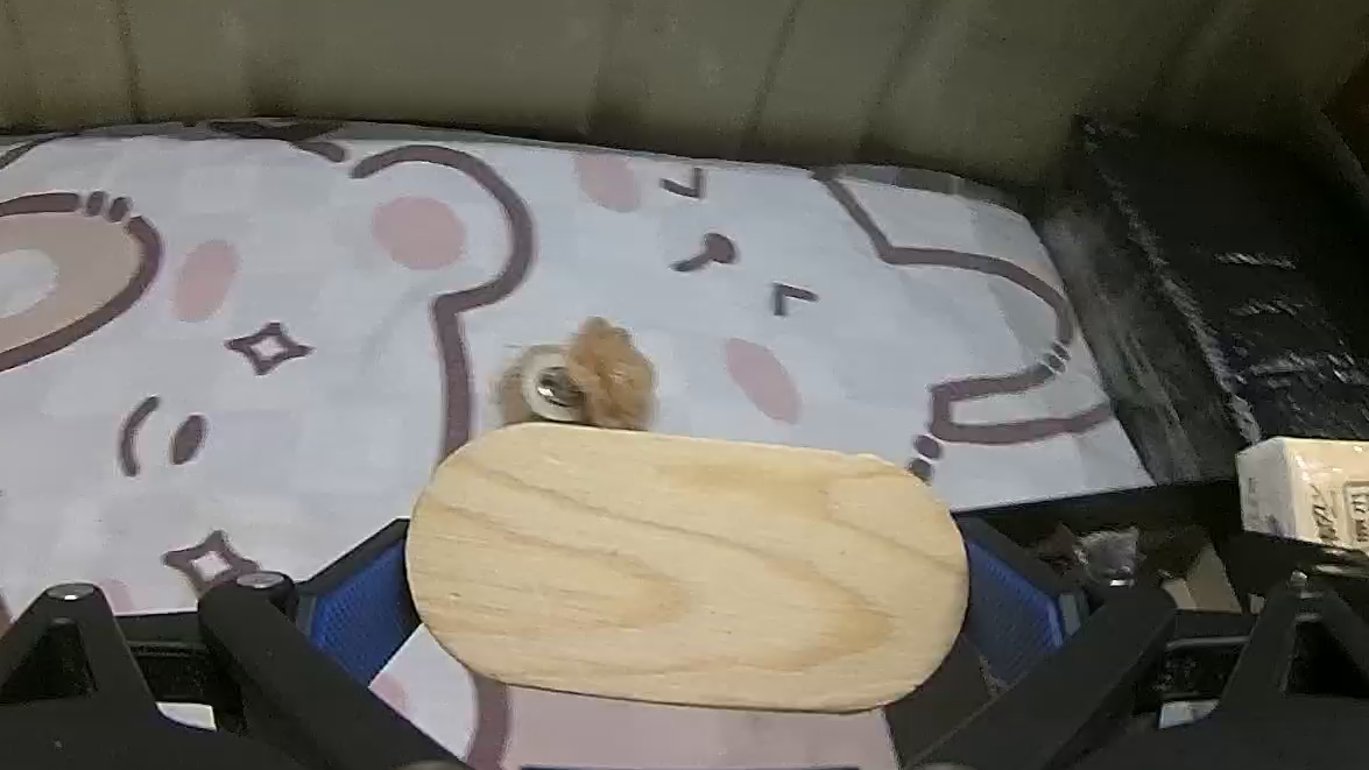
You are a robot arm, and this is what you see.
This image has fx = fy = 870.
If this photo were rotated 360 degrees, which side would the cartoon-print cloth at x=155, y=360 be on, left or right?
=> Left
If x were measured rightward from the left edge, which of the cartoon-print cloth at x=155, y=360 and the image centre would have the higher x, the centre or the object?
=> The centre
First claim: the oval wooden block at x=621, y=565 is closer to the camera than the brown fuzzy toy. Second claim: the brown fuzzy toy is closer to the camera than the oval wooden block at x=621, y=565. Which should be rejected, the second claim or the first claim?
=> The second claim
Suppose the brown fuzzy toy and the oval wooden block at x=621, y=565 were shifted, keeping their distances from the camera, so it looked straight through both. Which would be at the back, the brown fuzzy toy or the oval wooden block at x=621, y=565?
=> The brown fuzzy toy
